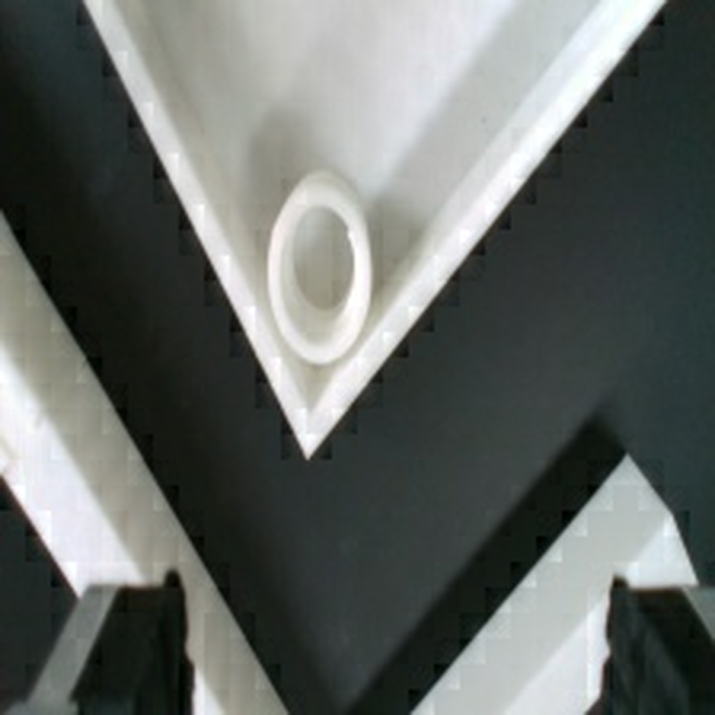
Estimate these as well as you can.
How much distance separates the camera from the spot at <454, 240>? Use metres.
The camera is 0.155 metres from the spot at <454, 240>.
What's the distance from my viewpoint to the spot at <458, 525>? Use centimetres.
About 20.4 centimetres from the camera.
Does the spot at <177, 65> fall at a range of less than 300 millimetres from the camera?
Yes
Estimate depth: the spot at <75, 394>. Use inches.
About 6.9 inches.
